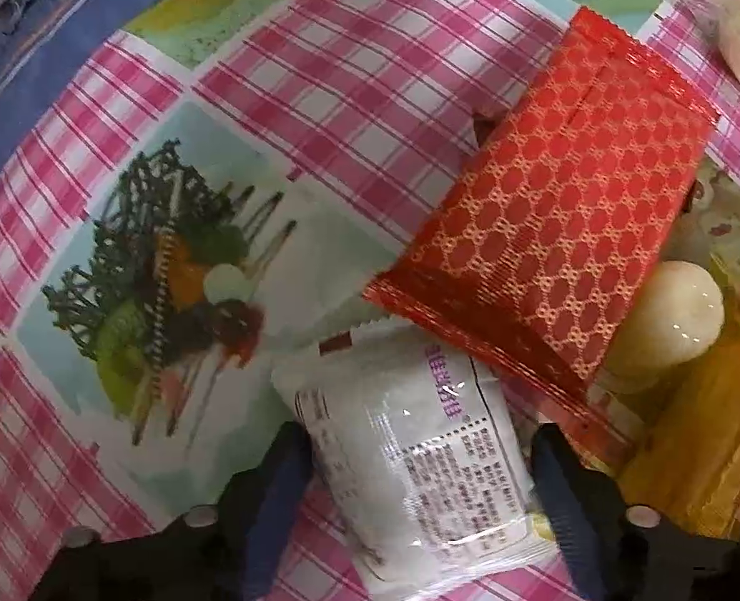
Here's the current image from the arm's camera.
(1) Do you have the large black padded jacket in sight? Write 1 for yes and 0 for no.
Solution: 0
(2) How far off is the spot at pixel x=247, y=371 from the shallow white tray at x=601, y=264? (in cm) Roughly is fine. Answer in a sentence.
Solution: I can't tell, because I don't see any shallow white tray.
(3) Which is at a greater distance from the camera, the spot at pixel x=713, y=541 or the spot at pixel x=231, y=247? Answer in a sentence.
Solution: Between the spot at pixel x=713, y=541 and the spot at pixel x=231, y=247, the more distant from the lens is the spot at pixel x=231, y=247.
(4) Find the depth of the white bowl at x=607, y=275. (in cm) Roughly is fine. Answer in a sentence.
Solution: I don't see the white bowl anywhere in the frame.
